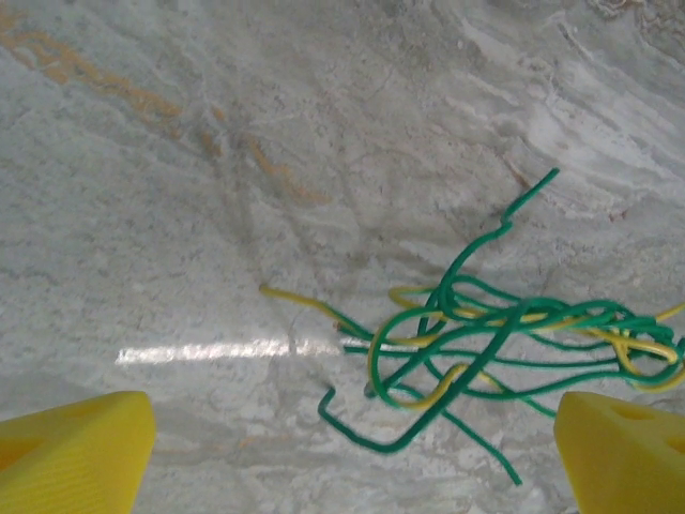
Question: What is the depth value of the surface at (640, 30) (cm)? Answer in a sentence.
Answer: Seen from the camera, the surface at (640, 30) lies at a depth of 17.4 cm.

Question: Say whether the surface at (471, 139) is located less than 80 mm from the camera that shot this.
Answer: no

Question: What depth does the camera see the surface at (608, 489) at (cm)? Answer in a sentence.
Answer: The surface at (608, 489) sits 7.6 cm from the camera.

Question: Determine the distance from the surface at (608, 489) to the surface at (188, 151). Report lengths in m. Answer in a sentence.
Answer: The straight-line distance between the surface at (608, 489) and the surface at (188, 151) is 0.133 m.

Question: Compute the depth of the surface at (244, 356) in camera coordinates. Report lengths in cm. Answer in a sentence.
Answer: The distance from the camera to the surface at (244, 356) is 14.9 cm.

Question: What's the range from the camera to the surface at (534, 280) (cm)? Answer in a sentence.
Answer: The surface at (534, 280) appears at a camera distance of 18.6 cm.

